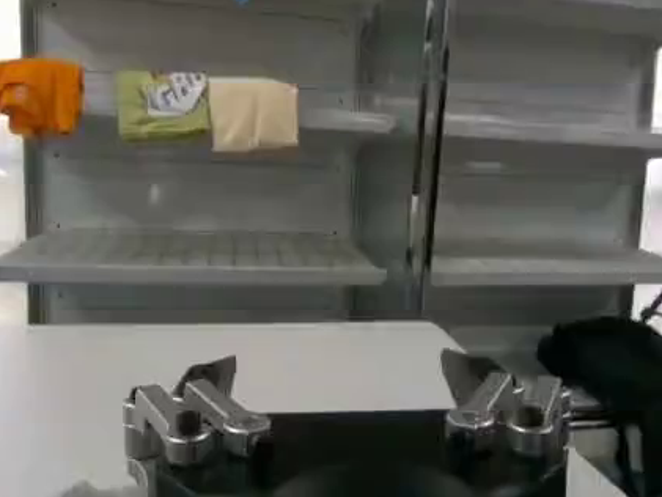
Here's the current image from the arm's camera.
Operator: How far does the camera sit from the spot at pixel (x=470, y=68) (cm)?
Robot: 155.8 centimeters
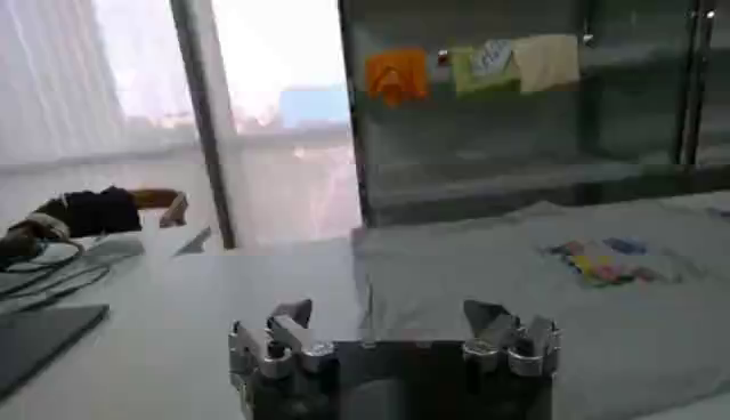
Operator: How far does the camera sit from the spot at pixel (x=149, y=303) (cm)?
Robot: 50.6 centimeters
